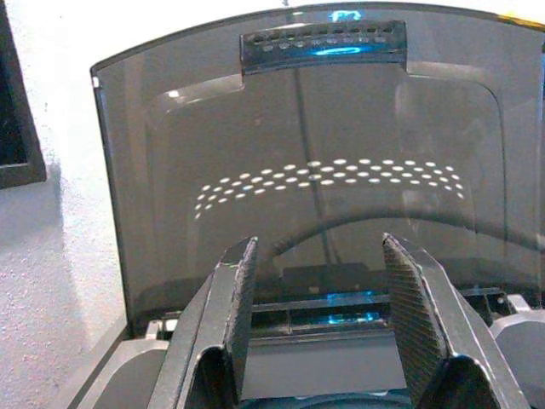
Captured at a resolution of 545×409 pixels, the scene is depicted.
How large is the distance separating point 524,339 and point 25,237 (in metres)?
0.525

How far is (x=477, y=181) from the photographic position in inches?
12.82

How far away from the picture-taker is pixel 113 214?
317mm

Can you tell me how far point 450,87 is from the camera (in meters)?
0.307

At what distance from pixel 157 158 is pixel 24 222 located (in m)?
0.215

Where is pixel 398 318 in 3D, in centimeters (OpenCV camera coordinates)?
(3.4, 3.2, 9.4)

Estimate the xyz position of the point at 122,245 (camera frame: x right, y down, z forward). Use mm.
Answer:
(-143, 40, 322)

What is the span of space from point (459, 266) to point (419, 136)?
0.139m

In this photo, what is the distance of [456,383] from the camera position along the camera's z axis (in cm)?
6.8

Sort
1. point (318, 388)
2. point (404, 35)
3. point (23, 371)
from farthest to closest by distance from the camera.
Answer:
point (23, 371)
point (318, 388)
point (404, 35)

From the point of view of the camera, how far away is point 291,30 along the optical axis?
0.960 feet

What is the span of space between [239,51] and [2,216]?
1.026 ft

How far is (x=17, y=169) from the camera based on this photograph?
15.25 inches

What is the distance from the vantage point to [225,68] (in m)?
0.300

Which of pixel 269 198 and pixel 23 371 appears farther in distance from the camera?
pixel 23 371

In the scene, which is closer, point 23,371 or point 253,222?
point 253,222

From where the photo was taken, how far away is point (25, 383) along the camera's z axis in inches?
15.31

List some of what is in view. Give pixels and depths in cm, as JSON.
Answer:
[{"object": "lid", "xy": [341, 128], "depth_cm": 31.5}]
